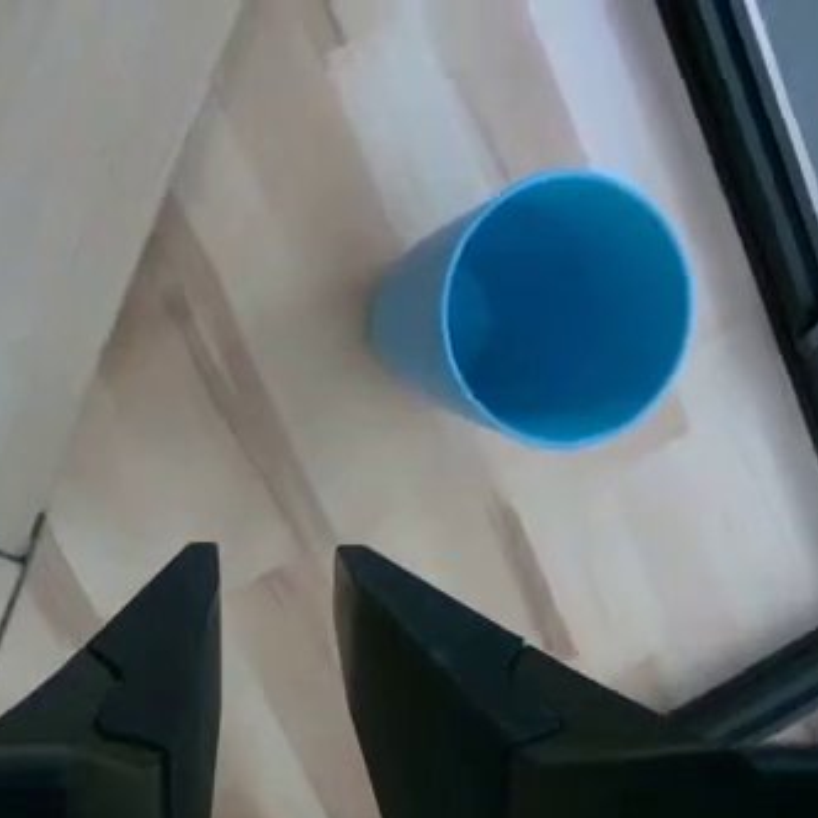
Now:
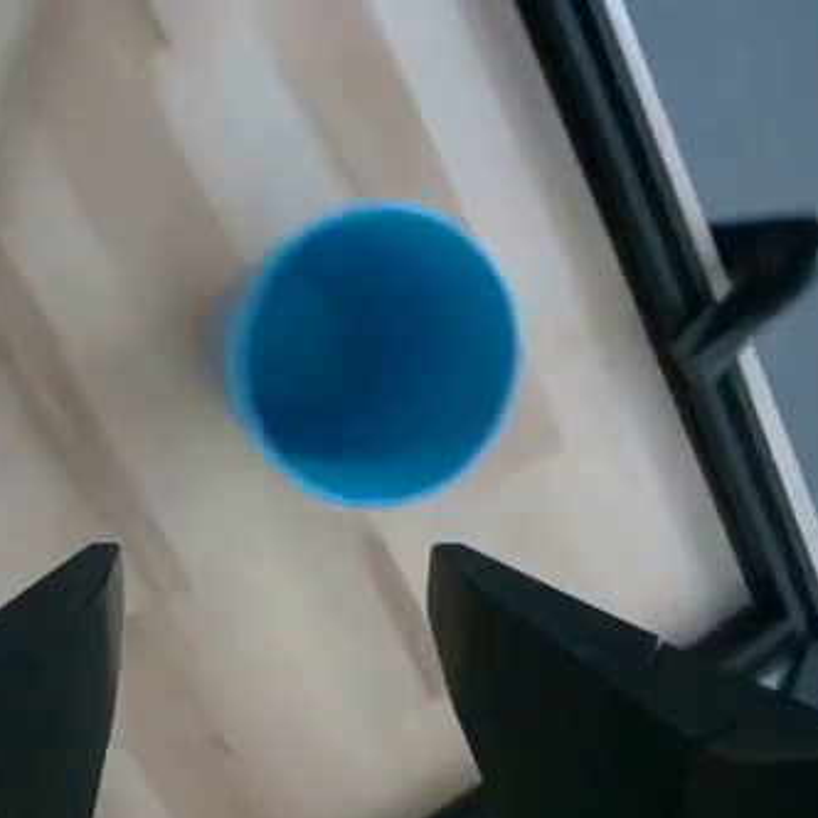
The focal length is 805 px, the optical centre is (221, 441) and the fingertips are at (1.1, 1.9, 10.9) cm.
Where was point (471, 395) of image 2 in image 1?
[643, 352]
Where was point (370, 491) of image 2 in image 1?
[550, 429]
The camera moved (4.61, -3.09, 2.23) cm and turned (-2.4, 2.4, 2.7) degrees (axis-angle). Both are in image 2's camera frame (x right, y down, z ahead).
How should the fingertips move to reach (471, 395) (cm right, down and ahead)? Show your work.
In image 1: (643, 352)
Lens distortion: small
With the camera's turn undone = (643, 352) rotated by (2.4, -2.4, -2.7) degrees = (598, 301)
Disparity in x = 598 - 471 = 127 px
Pixels from centre = 598 - 221 = 377 px
Depth = (focal length * move right - pixels from centre * move ahead) / disparity = (805 * 4.61 - 377 * 2.23) / 127 = (3711.05 - 840.71) / 127 = 2870.34 / 127 = 22.6 cm
Right of the camera = (x - centre x) * depth / focal length = (471 - 221) * 22.6 / 805 = 7.0 cm
Down from the camera = (y - centre y) * depth / focal length = (395 - 441) * 22.6 / 805 = -1.3 cm
Offset = (right, down, depth) - fingertips = (7.0, -1.3, 22.6) - (1.1, 1.9, 10.9) = (5.9, -3.2, 11.7) cm
Between the fingers? no
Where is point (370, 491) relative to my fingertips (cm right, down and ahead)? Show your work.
In image 1: (550, 429)
Lens distortion: small
With the camera's turn undone = (550, 429) rotated by (2.4, -2.4, -2.7) degrees = (510, 381)
Disparity in x = 510 - 370 = 140 px
Pixels from centre = 510 - 221 = 289 px
Depth = (focal length * move right - pixels from centre * move ahead) / disparity = (805 * 4.61 - 289 * 2.23) / 140 = (3711.05 - 644.47) / 140 = 3066.58 / 140 = 21.9 cm
Right of the camera = (x - centre x) * depth / focal length = (370 - 221) * 21.9 / 805 = 4.1 cm
Down from the camera = (y - centre y) * depth / focal length = (491 - 441) * 21.9 / 805 = 1.4 cm
Offset = (right, down, depth) - fingertips = (4.1, 1.4, 21.9) - (1.1, 1.9, 10.9) = (3.0, -0.5, 11.0) cm
Between the fingers? no
